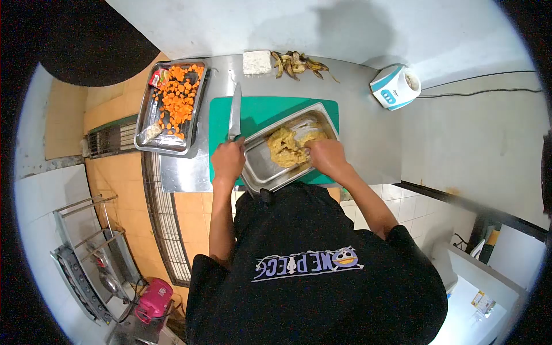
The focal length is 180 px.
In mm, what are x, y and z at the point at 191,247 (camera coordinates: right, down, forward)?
(-829, 642, 1293)

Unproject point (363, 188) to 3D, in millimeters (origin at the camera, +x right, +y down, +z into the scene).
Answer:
(186, 34, 388)

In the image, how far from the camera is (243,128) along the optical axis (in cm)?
55.3

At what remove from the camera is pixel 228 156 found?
16.54 inches

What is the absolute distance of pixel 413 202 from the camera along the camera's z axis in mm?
1536

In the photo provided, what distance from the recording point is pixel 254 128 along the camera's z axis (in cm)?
55.4

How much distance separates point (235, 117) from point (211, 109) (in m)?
0.089

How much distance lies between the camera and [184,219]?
1.296 m

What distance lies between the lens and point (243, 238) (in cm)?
39.0

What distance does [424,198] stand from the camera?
5.106ft

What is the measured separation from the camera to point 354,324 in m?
0.290

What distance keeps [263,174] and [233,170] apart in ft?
0.587

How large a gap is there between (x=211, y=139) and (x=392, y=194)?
5.513 ft

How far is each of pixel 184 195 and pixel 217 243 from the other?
1.094 m

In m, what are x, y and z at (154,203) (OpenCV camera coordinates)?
(-1.191, 0.265, 1.266)

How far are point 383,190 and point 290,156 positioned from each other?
134.8 cm

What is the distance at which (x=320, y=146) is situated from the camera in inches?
17.56

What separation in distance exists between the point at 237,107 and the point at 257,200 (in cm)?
31.1
